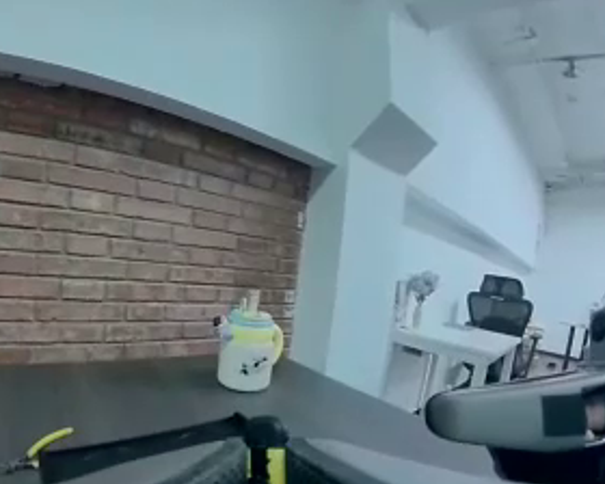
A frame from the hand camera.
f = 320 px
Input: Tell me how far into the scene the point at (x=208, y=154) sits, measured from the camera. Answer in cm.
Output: 97.2 centimetres
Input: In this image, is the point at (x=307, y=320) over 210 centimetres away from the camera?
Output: nope
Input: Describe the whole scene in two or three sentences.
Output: A dark tabletop holds a white and yellow cup with a handle, and a brick wall framed by white surfaces rises behind it. To the right, a white desk and a black office chair stand in a bright room with white walls. Dark gripper parts with some yellow show along the bottom of the view.
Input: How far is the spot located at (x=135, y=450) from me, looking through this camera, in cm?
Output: 26.0 centimetres
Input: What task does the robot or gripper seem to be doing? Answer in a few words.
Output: Possibly reaching for a cup
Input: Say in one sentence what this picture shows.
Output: A pale cup with a yellow handle stands on a dark tabletop in front of a brick wall, with an office area in the background.
